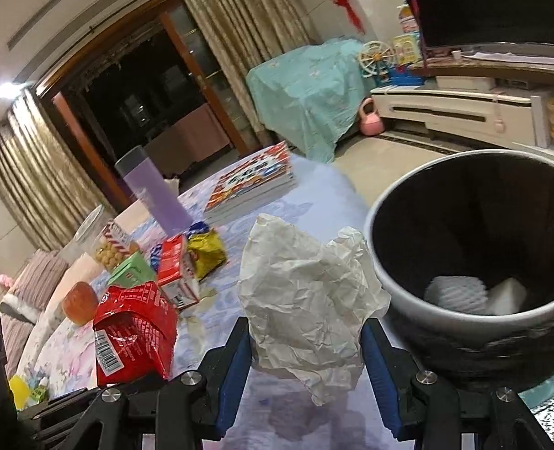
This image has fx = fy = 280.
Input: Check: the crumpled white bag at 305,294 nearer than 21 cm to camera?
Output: Yep.
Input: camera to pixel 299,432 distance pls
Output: 13.7 cm.
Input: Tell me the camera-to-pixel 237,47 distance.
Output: 226.8 cm.
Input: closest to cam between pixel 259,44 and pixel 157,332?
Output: Pixel 157,332.
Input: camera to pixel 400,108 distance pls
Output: 149.1 cm.
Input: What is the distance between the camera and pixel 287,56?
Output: 218.9 cm.
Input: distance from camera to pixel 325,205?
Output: 33.5 cm.
